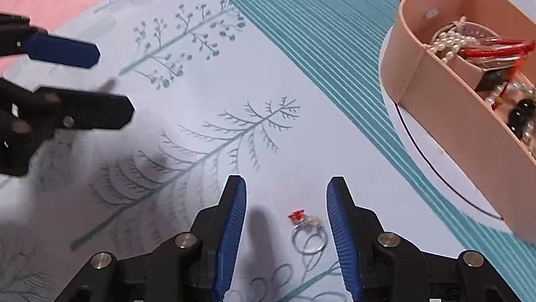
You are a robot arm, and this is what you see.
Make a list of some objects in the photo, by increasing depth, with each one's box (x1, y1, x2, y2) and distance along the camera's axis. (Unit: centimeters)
- silver ring: [291, 221, 329, 256], 13.0 cm
- pearl bracelet: [429, 30, 479, 63], 16.5 cm

